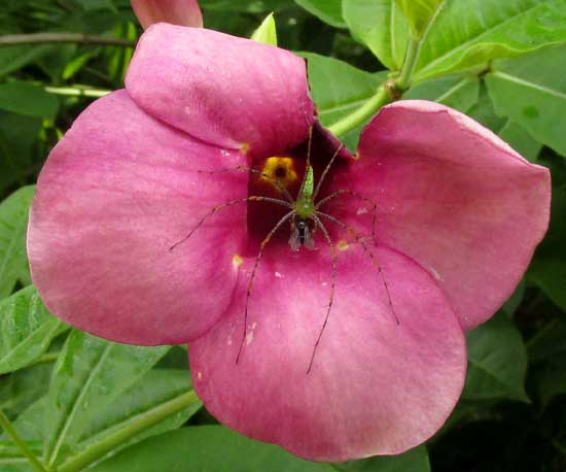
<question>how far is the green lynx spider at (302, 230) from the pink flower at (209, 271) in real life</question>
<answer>0.021 m</answer>
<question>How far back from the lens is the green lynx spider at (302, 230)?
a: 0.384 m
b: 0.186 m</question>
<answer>b</answer>
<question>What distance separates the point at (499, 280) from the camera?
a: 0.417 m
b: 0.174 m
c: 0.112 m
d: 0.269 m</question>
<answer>b</answer>
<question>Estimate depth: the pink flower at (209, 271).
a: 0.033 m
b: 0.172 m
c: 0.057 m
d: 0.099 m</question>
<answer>b</answer>
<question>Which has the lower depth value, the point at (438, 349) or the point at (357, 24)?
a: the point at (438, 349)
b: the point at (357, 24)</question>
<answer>a</answer>
